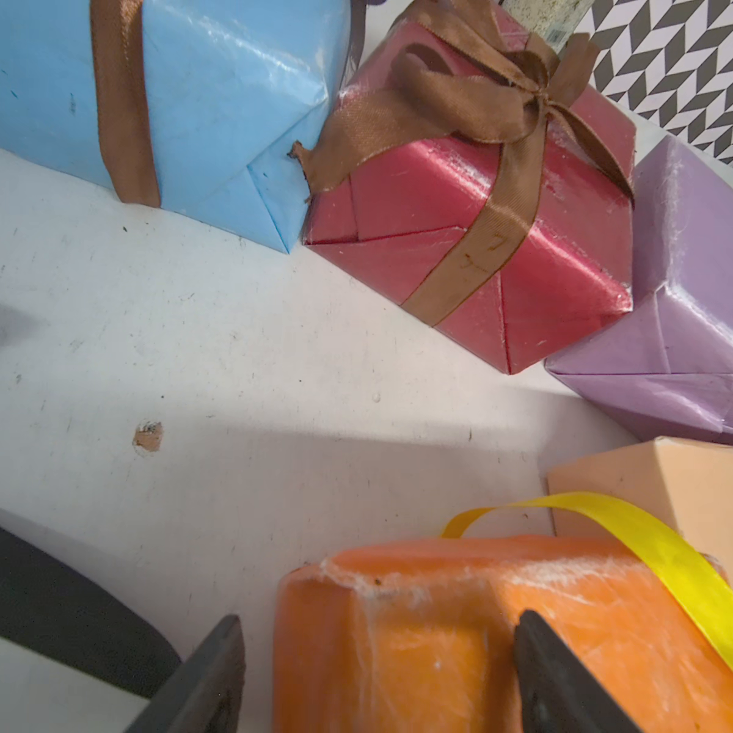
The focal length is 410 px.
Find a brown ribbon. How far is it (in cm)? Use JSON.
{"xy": [112, 44], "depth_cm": 12.5}
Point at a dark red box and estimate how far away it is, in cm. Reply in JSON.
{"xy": [385, 225], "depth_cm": 17.5}
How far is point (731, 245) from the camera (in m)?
0.21
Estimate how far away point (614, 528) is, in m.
0.13
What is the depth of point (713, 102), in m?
0.45
